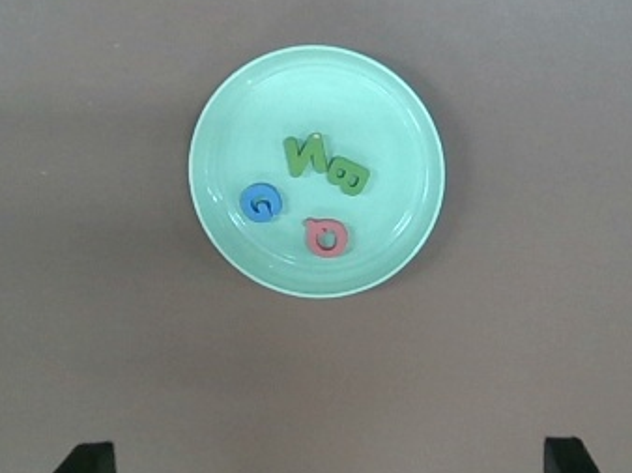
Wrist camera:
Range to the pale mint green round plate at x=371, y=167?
0.576 meters.

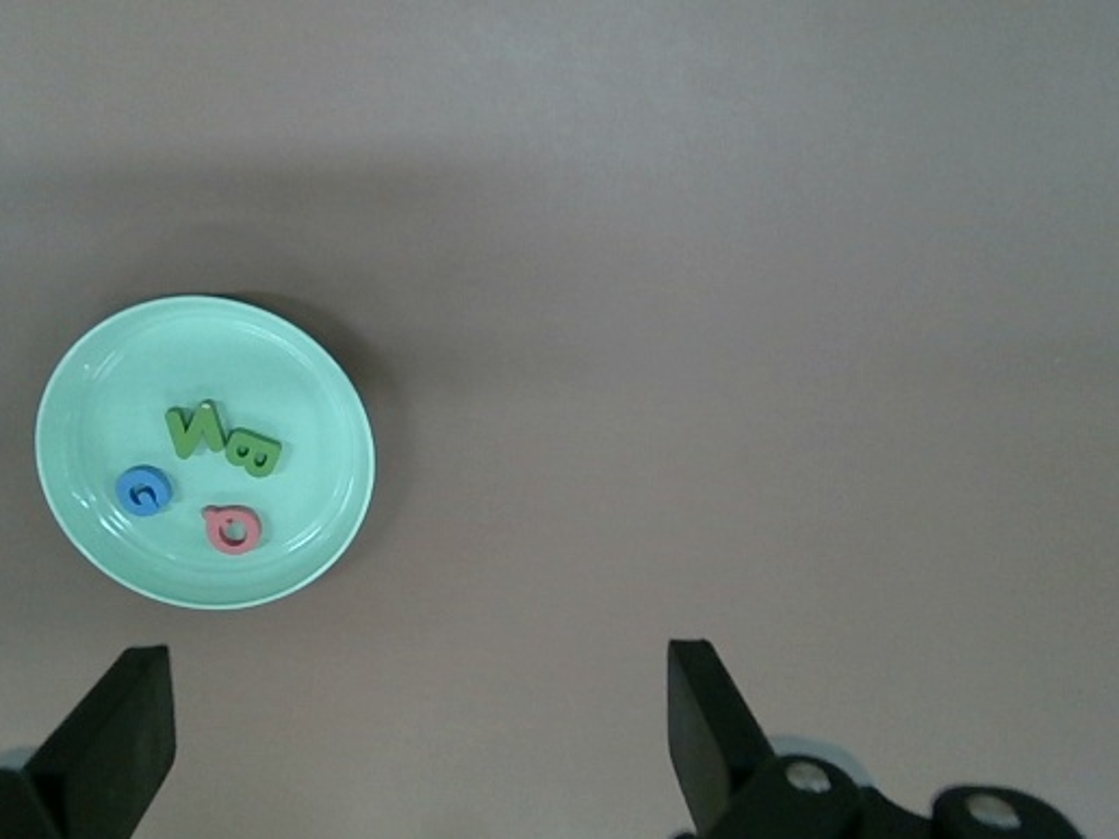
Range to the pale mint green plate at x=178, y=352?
0.499 meters.

